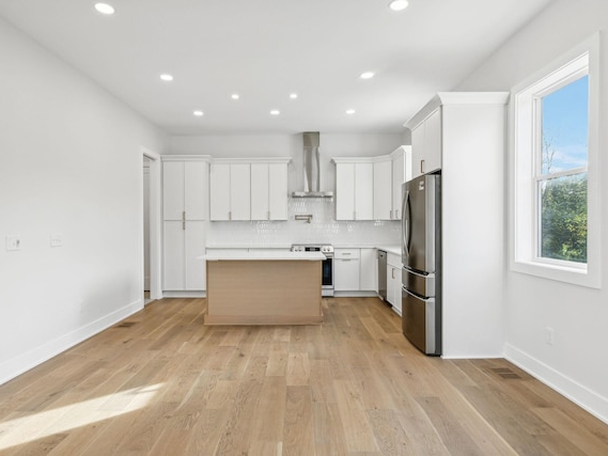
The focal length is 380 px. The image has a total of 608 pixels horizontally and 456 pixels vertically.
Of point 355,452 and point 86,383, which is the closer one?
point 355,452

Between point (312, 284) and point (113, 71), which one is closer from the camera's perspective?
point (113, 71)

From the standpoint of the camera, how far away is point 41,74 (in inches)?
129

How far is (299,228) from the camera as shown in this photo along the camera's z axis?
6660 millimetres

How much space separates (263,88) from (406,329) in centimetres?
312

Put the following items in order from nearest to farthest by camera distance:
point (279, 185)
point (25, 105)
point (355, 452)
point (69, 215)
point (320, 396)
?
1. point (355, 452)
2. point (320, 396)
3. point (25, 105)
4. point (69, 215)
5. point (279, 185)

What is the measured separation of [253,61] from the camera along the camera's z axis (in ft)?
12.0

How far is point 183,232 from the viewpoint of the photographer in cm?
611

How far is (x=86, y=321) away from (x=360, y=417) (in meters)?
3.12

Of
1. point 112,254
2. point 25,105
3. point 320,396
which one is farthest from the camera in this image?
point 112,254

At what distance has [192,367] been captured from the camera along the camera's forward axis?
3.14 meters

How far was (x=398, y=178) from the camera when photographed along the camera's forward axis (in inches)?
230

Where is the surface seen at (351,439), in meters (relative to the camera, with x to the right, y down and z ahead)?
(0.26, 1.17, 2.08)

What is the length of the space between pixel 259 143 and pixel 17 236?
4.26 metres

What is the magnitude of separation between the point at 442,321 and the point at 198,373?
7.08ft

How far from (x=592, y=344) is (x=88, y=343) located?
4250 mm

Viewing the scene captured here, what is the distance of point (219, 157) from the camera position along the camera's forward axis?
6.62 meters

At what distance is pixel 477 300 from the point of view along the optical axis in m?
3.38

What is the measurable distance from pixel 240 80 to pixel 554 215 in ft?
10.7

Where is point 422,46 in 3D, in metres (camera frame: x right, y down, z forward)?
(1.06, -1.63, 3.40)

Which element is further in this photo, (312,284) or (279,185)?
(279,185)

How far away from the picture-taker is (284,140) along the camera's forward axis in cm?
664

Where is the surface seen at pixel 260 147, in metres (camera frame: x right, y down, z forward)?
(-0.78, -1.42, 6.64)
